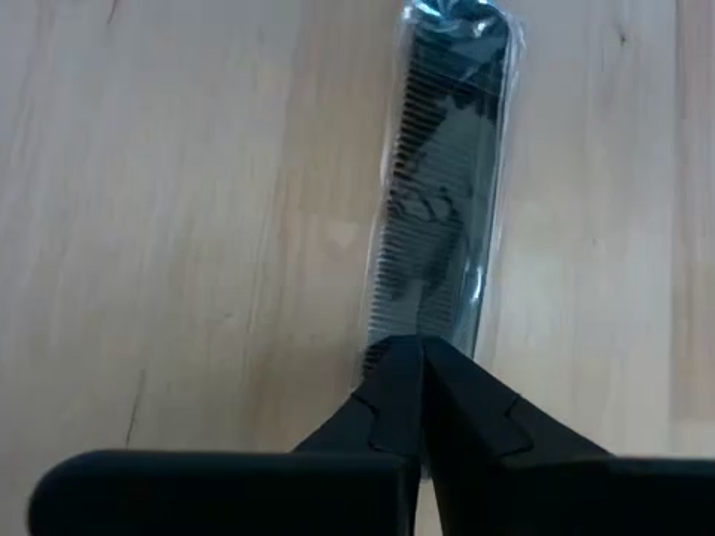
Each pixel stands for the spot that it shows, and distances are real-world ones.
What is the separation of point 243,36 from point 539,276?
9.9cm

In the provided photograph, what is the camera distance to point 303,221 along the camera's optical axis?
0.357 feet

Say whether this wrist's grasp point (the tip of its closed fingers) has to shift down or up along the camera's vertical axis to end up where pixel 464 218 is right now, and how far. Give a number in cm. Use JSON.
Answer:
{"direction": "up", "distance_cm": 3.3}

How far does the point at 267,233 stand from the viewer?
0.345ft

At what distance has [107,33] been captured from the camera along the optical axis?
0.313 ft

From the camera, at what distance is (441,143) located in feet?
0.41

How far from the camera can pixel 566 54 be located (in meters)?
0.15

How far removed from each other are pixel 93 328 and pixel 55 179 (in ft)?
0.09

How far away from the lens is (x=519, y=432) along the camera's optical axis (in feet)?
0.20

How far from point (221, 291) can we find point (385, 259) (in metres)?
0.04

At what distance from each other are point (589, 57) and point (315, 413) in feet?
0.47

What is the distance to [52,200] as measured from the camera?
3.50 inches

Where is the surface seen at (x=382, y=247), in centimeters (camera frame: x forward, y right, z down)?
(11.6, 0.6, -0.5)

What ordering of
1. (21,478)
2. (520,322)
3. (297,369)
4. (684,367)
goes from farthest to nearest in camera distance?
(684,367) → (520,322) → (297,369) → (21,478)

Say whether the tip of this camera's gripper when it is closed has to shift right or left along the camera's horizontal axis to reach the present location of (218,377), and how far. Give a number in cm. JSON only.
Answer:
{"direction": "left", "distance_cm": 4.2}

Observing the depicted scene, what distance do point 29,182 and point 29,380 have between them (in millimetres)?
35

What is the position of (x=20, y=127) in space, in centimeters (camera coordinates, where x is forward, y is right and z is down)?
(8.8, -6.0, -2.5)

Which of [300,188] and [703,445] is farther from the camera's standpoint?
[703,445]

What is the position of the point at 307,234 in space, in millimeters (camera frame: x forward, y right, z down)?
(109, -11, -7)

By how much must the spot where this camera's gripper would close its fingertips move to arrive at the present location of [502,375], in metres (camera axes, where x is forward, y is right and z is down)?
(0.020, 0.026, 0.009)

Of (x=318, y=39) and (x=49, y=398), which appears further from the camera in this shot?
(x=318, y=39)

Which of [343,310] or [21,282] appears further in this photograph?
[343,310]

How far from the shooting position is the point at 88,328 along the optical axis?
89mm

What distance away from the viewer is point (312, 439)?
0.06m

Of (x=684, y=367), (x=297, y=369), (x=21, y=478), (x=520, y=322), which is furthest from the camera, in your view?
(x=684, y=367)

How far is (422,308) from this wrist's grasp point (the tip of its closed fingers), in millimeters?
14

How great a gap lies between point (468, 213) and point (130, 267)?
3.24 inches
